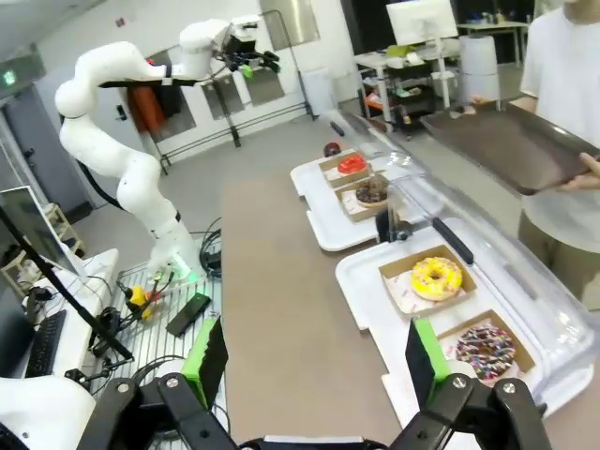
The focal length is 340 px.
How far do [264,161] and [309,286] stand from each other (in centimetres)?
292.3

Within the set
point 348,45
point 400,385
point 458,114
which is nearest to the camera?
point 400,385

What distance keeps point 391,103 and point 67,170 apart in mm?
3908

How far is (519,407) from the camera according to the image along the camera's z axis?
0.074m

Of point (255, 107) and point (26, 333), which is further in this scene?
point (255, 107)

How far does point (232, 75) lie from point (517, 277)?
428.0cm

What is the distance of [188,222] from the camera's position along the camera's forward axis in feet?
9.520

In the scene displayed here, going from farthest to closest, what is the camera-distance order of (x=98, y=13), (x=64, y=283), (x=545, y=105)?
(x=98, y=13) → (x=64, y=283) → (x=545, y=105)

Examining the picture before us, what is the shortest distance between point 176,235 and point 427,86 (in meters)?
2.908

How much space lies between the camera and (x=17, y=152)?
9.532ft

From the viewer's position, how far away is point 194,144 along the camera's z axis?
428.2 cm

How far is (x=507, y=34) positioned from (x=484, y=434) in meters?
6.022

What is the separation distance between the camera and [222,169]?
11.916 ft

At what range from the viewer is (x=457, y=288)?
546mm

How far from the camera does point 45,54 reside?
9.774 feet

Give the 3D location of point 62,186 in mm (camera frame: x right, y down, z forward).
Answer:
(-3094, -617, 3617)

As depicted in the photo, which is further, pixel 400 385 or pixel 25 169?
pixel 25 169

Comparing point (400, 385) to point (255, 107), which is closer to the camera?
point (400, 385)

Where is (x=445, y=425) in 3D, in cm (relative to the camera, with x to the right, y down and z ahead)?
(3.8, 5.0, 7.3)

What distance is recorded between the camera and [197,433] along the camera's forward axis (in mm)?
74

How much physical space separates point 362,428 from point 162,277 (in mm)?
815

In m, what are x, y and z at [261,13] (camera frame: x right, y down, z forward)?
(-0.489, -2.683, 3.528)

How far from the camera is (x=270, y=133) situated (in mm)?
4135
